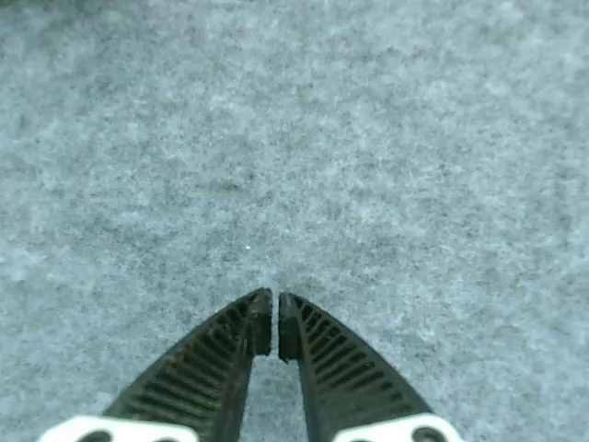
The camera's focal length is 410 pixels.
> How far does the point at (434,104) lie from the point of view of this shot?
That's 144 millimetres.
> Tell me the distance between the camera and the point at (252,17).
Somewhere near 157 millimetres.
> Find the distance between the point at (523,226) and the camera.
Roughly 136 millimetres.
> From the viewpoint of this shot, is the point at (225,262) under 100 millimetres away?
No
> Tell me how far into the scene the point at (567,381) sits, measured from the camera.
Its depth is about 127 millimetres.
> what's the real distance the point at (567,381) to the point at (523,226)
Somewhere around 49 millimetres.
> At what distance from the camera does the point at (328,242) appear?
Approximately 140 millimetres.
